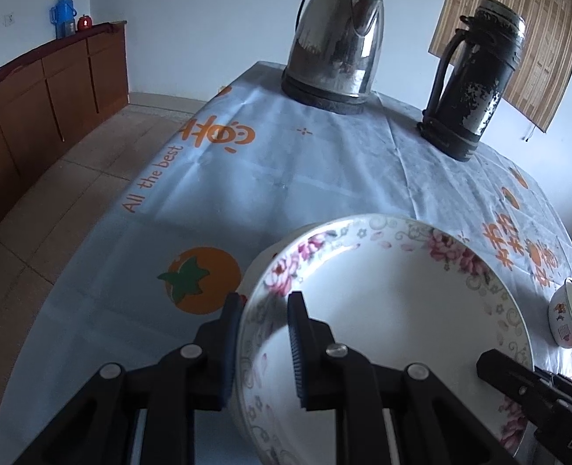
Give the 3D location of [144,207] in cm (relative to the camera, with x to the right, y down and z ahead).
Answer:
(-12.1, -2.1, 20.7)

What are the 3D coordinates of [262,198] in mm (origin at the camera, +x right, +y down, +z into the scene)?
(-22, -31, 243)

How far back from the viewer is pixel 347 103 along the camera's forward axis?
0.407 metres

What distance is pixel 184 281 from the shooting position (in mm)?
176

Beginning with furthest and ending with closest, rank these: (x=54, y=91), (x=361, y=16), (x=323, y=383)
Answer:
1. (x=54, y=91)
2. (x=361, y=16)
3. (x=323, y=383)

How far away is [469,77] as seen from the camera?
326 mm

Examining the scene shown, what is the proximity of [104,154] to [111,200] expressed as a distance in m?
0.469

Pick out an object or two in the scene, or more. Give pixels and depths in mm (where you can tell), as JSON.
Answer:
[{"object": "small bowl", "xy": [571, 319]}, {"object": "dark flask", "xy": [470, 81], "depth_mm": 327}, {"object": "desk", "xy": [317, 177], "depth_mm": 281}, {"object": "brown cabinet", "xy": [23, 117]}, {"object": "steel kettle", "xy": [334, 44], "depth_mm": 340}, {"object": "plate", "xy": [383, 319], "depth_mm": 154}]

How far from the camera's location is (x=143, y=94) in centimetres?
181.2

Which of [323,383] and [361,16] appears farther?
[361,16]

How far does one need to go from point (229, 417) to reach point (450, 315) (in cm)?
15.4

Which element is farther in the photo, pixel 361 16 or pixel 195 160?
pixel 361 16

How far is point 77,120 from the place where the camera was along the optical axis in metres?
1.356

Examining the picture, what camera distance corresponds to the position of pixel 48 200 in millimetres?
1106

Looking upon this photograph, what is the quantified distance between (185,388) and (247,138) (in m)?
0.287

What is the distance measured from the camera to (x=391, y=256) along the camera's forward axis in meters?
0.169

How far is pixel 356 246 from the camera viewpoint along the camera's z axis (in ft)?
0.542

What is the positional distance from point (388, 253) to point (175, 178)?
0.197 m
